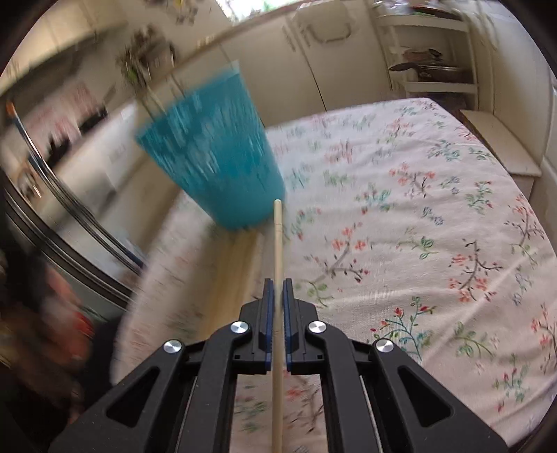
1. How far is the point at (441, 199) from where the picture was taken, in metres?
0.162 metres from the camera.
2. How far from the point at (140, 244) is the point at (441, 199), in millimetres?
Roughly 1418 millimetres.
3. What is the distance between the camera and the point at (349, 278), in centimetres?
I'd estimate 16.2 centimetres.
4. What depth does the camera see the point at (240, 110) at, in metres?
0.160 metres, roughly.
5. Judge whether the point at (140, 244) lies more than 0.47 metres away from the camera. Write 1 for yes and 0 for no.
1
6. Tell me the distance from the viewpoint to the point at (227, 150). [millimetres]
Approximately 170 millimetres.
